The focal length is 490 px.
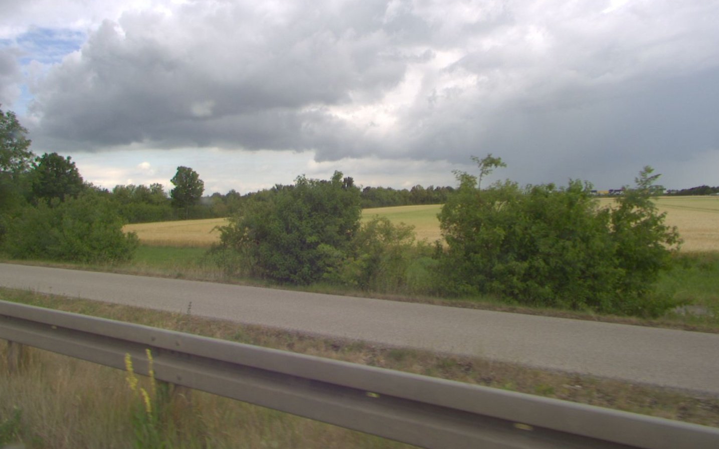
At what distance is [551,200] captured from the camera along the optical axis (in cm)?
880

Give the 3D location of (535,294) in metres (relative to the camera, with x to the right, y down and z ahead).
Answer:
(2.82, 1.08, 8.24)

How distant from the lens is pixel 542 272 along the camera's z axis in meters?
8.27

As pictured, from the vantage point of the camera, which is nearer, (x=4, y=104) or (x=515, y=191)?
(x=515, y=191)

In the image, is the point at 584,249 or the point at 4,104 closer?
the point at 584,249

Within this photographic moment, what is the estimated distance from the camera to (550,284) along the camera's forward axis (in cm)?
830

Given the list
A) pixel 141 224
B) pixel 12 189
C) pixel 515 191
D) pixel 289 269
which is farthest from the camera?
pixel 141 224

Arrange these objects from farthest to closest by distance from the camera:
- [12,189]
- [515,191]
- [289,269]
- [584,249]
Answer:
[12,189], [289,269], [515,191], [584,249]

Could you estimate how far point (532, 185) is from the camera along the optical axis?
28.0 feet

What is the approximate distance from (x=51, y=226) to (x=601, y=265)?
15.2m

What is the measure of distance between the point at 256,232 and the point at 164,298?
12.8 feet

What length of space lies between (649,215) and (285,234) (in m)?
6.54

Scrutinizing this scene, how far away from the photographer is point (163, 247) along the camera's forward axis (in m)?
30.2

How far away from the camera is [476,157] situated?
9010 mm

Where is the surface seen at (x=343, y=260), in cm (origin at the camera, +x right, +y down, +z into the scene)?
(-36, 75, 1071)

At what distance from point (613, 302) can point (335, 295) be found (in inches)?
177

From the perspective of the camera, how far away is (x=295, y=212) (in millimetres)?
11000

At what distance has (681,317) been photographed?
8.25 meters

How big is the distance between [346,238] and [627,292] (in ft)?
17.4

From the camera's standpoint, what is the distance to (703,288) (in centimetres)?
1440

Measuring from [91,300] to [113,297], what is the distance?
0.41 metres

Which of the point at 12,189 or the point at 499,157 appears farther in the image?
the point at 12,189

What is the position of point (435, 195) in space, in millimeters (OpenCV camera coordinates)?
(1495, -567, 9911)
